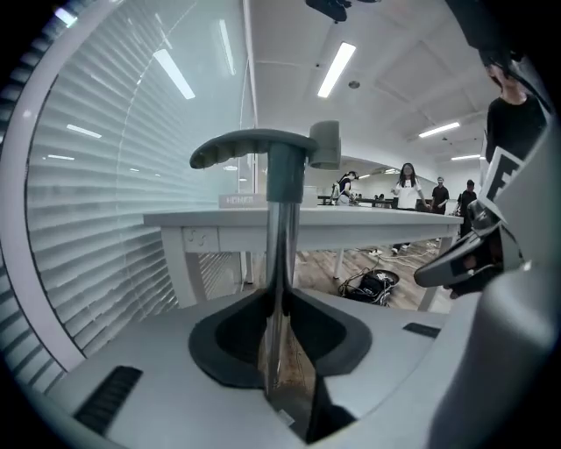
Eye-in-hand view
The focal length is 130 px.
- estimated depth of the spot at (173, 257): 20.5 centimeters.
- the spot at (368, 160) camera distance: 304.1 centimeters.
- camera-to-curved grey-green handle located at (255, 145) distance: 8.3 centimeters.
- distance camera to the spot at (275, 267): 9.2 centimeters.
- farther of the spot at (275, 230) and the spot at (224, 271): The spot at (224, 271).
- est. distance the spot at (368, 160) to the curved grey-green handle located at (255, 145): 430.5 centimeters.
